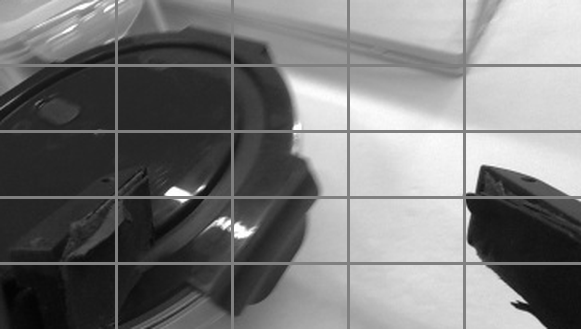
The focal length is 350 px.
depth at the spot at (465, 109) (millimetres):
211
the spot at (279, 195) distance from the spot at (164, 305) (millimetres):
47
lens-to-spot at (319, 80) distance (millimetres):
244
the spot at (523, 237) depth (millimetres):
74
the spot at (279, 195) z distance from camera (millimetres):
114
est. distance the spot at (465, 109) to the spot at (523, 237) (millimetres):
155
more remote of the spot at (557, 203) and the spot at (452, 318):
spot at (452, 318)
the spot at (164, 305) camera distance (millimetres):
89
